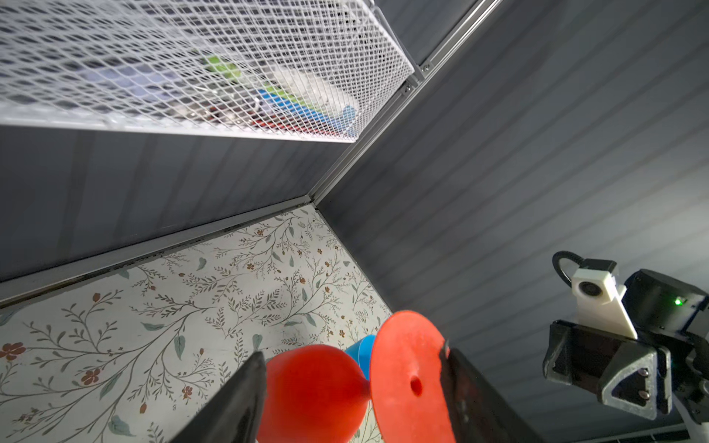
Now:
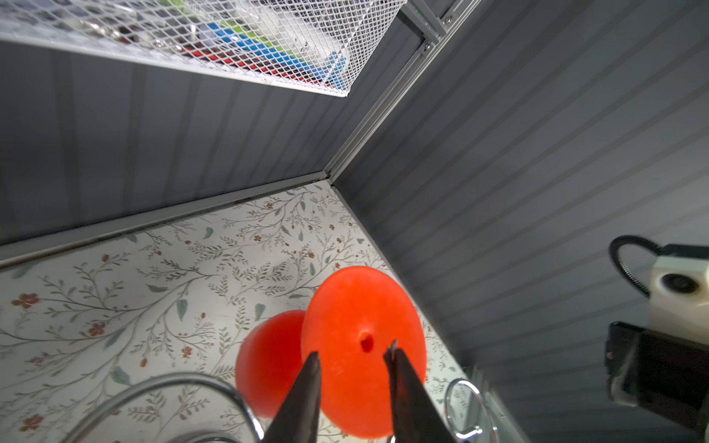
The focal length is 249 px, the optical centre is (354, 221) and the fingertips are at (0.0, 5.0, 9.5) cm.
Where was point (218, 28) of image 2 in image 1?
[265, 92]
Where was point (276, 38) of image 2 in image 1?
[302, 95]
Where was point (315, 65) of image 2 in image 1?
[334, 118]
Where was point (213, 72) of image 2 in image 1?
[269, 136]
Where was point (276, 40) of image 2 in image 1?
[302, 97]
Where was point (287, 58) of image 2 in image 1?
[312, 114]
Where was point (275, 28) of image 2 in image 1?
[303, 87]
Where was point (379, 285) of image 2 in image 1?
[419, 328]
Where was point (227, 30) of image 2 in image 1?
[272, 93]
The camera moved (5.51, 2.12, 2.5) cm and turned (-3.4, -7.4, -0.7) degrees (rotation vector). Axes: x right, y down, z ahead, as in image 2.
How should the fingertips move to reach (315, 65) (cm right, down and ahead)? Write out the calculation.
In image 1: (334, 118)
Lens distortion: small
Corrected for the turn = (334, 118) rotated by (3.4, 7.4, 0.7) degrees = (368, 100)
Shift in x = 368 - 315 = 53 px
Pixels from centre = 368 - 354 = 14 px
Depth = (focal length * move right - pixels from centre * move ahead) / shift = (249 * 5.51 - 14 * 2.5) / 53 = (1371.99 - 35) / 53 = 1336.99 / 53 = 25.2 cm
Right of the camera: about -3.9 cm
Down from the camera: about -14.7 cm
From the fingertips = (right, down, depth) - fingertips = (-3.9, -14.7, 25.2) - (0.0, 5.0, 9.5) = (-3.9, -19.7, 15.7) cm
Between the fingers? no
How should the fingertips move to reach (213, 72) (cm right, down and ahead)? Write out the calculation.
In image 1: (269, 136)
Lens distortion: small
Corrected for the turn = (269, 136) rotated by (3.4, 7.4, 0.7) degrees = (303, 122)
Shift in x = 303 - 213 = 90 px
Pixels from centre = 303 - 354 = -51 px
Depth = (focal length * move right - pixels from centre * move ahead) / shift = (249 * 5.51 - (-51) * 2.5) / 90 = (1371.99 - (-127.5)) / 90 = 1499.49 / 90 = 16.7 cm
Right of the camera: about -9.4 cm
Down from the camera: about -9.4 cm
From the fingertips = (right, down, depth) - fingertips = (-9.4, -9.4, 16.7) - (0.0, 5.0, 9.5) = (-9.4, -14.4, 7.2) cm
Between the fingers? no
